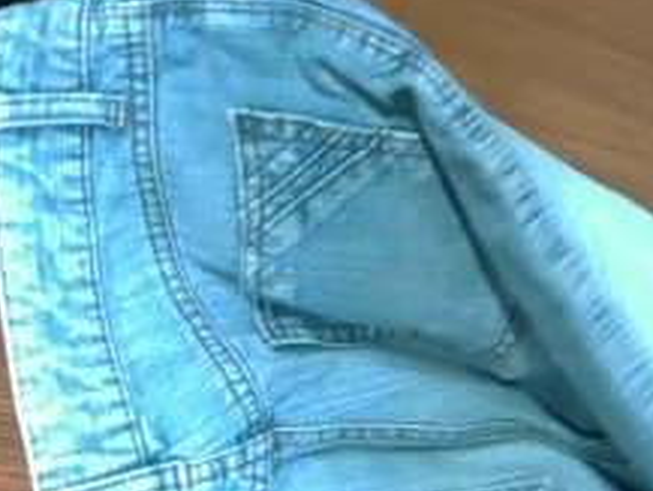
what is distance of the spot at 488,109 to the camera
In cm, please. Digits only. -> 51.5
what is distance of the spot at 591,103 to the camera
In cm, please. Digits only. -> 54.2
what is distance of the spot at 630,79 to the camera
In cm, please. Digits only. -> 56.1
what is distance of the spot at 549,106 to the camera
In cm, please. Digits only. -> 53.0
